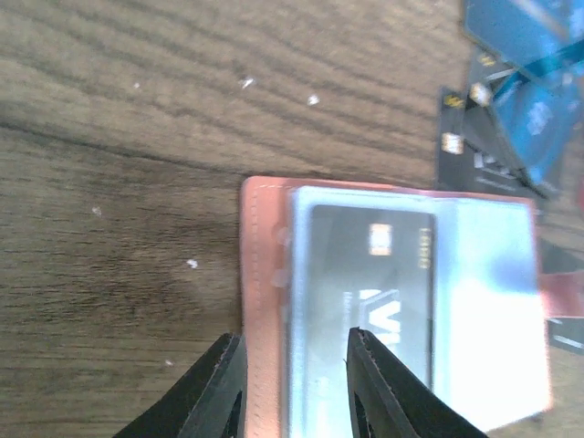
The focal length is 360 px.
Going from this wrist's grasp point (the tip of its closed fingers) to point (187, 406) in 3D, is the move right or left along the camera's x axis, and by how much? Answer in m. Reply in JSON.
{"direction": "left", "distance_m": 0.018}

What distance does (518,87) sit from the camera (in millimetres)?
188

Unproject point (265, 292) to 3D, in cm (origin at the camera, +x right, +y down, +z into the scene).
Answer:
(-1.0, 2.3, 11.5)

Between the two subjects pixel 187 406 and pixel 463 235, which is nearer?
pixel 187 406

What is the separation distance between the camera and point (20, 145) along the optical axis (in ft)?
0.300

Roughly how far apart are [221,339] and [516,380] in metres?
0.144

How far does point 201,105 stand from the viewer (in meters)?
0.114

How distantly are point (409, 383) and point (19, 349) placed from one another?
93 mm

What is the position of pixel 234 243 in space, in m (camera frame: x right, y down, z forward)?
(-0.020, 0.007, 0.115)

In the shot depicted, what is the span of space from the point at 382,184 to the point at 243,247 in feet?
0.210

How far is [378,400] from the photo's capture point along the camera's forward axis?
6.5cm

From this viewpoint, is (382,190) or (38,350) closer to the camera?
(38,350)

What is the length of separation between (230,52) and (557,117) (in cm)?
19.1

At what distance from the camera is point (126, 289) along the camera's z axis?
100 millimetres

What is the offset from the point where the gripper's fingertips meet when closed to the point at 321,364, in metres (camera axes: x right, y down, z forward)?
(0.008, 0.011, 0.019)

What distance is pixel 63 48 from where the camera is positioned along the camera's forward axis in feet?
0.319

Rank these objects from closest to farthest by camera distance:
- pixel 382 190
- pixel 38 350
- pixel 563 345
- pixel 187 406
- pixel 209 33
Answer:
1. pixel 187 406
2. pixel 38 350
3. pixel 209 33
4. pixel 382 190
5. pixel 563 345

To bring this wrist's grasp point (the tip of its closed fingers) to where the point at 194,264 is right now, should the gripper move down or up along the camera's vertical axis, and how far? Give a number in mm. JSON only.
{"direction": "up", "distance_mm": 22}

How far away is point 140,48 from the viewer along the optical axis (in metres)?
0.106

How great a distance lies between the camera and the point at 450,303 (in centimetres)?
14.1

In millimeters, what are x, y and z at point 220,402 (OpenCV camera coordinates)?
(-14, 35, 68)

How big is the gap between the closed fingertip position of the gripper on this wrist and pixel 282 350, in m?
0.021

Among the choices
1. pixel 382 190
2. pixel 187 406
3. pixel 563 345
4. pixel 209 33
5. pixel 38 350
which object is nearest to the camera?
pixel 187 406

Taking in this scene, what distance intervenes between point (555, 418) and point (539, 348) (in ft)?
0.172

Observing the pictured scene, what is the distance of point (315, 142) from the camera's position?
0.132m

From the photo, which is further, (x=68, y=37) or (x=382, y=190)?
(x=382, y=190)
